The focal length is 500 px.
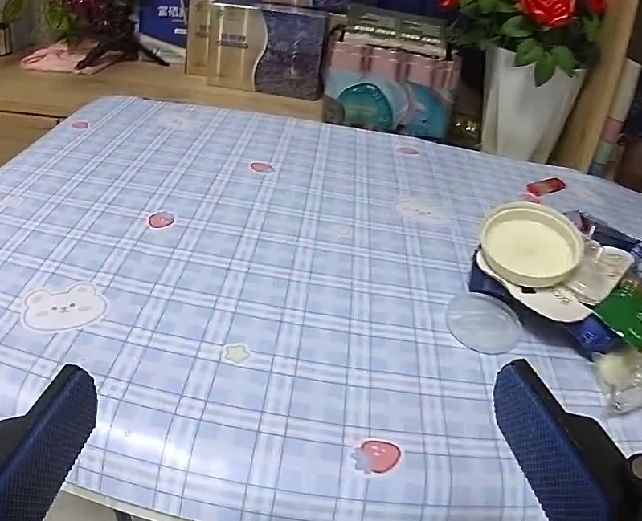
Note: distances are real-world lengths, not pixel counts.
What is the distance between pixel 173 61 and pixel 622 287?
0.95m

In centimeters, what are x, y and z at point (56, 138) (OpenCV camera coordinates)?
(-34.3, -15.5, 56.4)

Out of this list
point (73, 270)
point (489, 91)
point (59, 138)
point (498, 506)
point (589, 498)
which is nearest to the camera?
point (589, 498)

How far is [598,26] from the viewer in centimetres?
63.0

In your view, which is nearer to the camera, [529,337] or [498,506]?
[498,506]

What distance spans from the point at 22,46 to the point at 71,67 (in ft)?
0.91

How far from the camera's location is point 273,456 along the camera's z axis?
0.27 meters

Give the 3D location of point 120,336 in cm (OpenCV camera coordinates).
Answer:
(-14.0, 5.6, 32.7)

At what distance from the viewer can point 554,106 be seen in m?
0.71

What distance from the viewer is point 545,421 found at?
0.289ft

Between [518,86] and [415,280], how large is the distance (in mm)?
449

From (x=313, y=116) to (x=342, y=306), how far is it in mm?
509

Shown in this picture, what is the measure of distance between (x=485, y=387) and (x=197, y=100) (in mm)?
697

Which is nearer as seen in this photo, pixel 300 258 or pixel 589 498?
pixel 589 498

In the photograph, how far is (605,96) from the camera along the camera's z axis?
0.66 meters

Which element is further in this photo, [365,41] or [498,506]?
[365,41]

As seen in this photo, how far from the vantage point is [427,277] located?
443 millimetres

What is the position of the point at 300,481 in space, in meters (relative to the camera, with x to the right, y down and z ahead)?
(-0.010, 0.128, 0.266)

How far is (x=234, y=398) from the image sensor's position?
0.995ft

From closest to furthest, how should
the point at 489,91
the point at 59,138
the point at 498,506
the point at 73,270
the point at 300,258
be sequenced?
1. the point at 498,506
2. the point at 73,270
3. the point at 300,258
4. the point at 59,138
5. the point at 489,91

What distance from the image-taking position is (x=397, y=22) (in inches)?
31.87

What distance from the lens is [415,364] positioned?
353 mm

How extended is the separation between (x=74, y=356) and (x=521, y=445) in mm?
294
